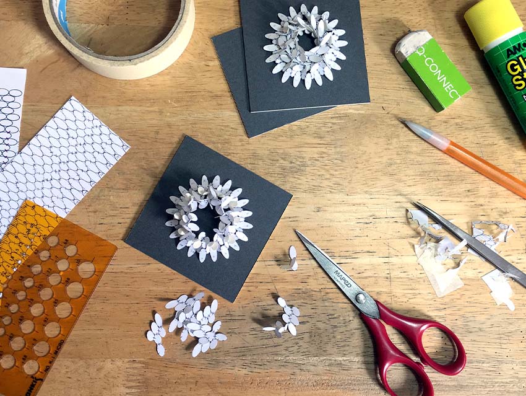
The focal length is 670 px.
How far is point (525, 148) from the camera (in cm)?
55.1
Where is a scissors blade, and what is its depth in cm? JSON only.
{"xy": [343, 280], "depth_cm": 52.3}
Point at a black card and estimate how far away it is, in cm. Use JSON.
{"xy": [160, 233], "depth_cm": 52.7}
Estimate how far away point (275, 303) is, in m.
0.527
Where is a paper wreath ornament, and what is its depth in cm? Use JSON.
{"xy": [223, 211], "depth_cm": 51.7}
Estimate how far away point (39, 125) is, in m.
0.533
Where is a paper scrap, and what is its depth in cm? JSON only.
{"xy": [438, 256], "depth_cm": 53.5}
